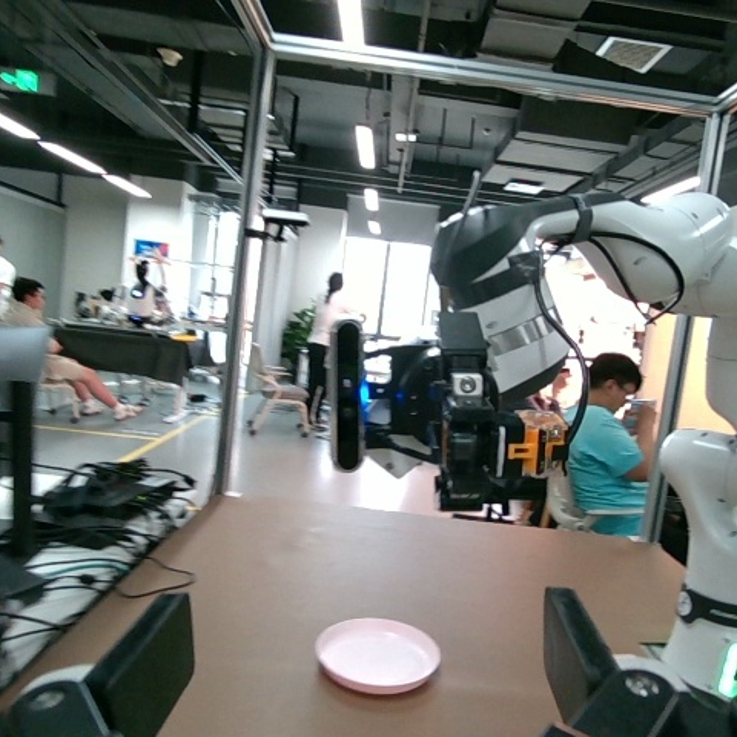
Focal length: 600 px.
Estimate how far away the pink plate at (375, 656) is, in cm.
93.0
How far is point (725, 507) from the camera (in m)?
0.931
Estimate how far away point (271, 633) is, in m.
0.950
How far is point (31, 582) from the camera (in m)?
0.947
